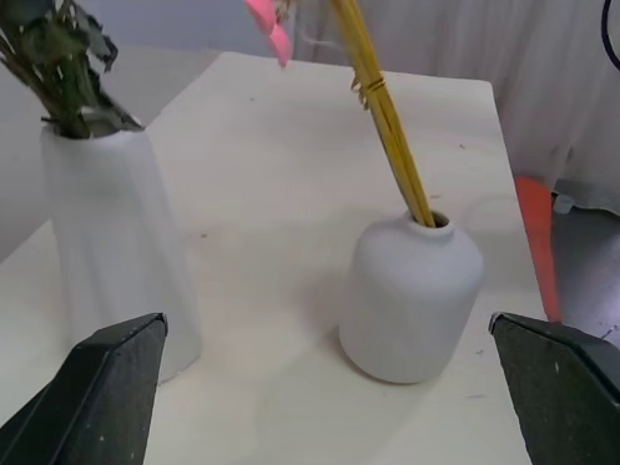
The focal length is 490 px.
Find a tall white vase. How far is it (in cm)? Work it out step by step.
Pixel: (115, 244)
Opposite edges: (60, 261), (180, 240)
Span in pixels = sqrt((180 - 60)**2 + (261 - 240)**2) = 122 px
True span ~ 5.7 cm
Distance from the camera = focal length * true span / span in pixels = 490 * 5.7 / 122 = 22.9 cm
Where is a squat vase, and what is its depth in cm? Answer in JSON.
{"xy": [408, 298], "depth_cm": 23.9}
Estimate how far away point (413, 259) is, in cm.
23.5
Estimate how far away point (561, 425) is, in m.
0.078
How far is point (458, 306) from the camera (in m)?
0.240
